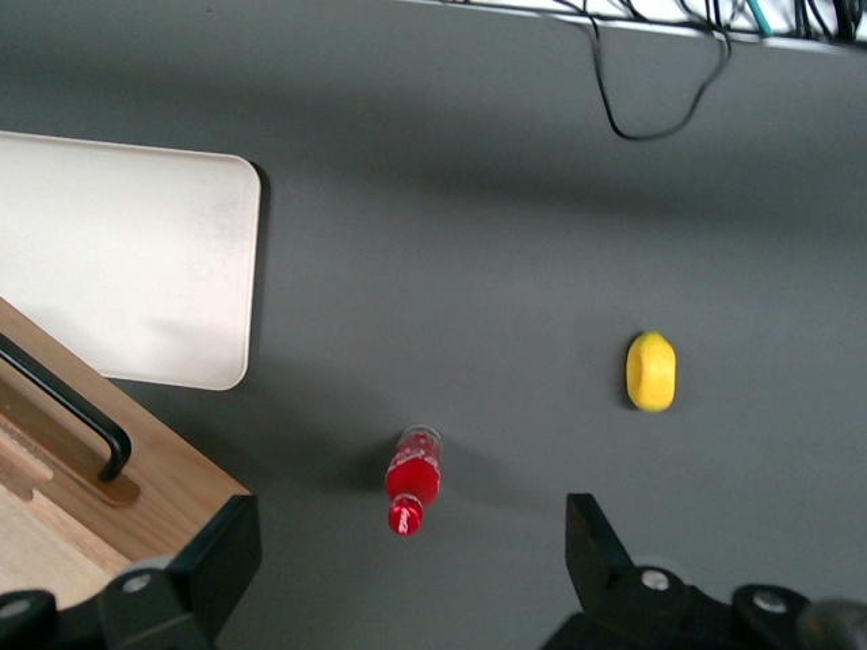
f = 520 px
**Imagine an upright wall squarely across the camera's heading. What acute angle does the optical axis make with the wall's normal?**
Approx. 84 deg

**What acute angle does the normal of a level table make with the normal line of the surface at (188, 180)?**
Approx. 1 deg

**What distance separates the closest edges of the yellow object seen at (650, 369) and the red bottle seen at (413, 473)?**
Approx. 21.2 centimeters

